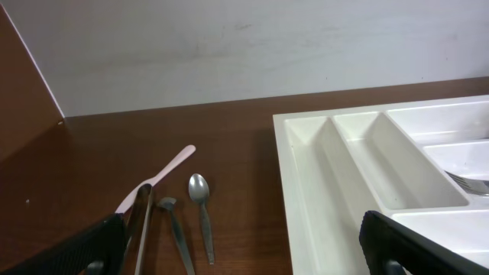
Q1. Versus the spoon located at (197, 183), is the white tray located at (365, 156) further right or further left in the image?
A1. right

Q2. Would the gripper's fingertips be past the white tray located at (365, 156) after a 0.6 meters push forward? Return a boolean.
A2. True

